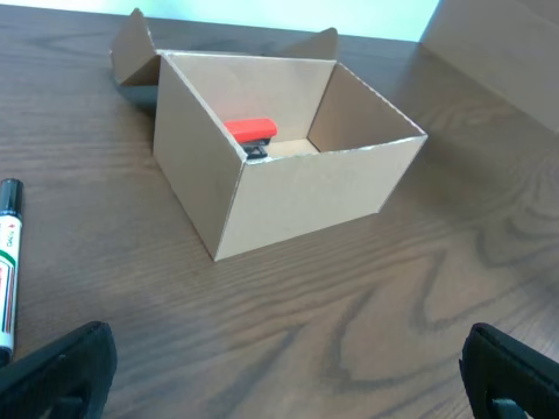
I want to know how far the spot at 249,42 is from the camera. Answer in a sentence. I'd say 25.1 in.
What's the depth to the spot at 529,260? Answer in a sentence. The depth is 16.5 in.
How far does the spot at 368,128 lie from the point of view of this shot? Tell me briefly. Close to 15.0 in.
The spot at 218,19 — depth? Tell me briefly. 26.2 in, roughly.
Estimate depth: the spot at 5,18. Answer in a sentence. It's 18.0 in away.
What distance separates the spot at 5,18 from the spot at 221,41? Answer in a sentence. It's about 11.2 in.
